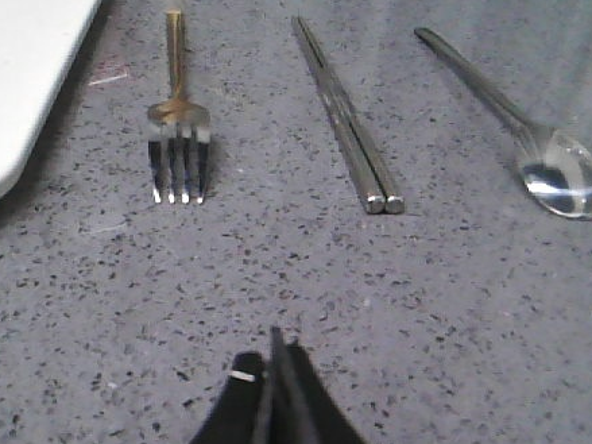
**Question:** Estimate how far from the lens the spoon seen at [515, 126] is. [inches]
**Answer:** Roughly 12.2 inches from the viewpoint.

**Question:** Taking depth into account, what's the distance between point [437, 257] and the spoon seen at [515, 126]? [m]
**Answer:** ~0.115 meters

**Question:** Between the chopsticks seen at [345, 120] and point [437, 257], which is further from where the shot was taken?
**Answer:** The chopsticks seen at [345, 120], it's more distant.

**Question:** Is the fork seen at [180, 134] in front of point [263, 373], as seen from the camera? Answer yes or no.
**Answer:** No.

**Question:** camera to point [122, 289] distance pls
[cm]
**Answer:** It's about 19.1 centimeters away.

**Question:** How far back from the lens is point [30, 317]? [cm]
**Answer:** 17.8 centimeters or so.

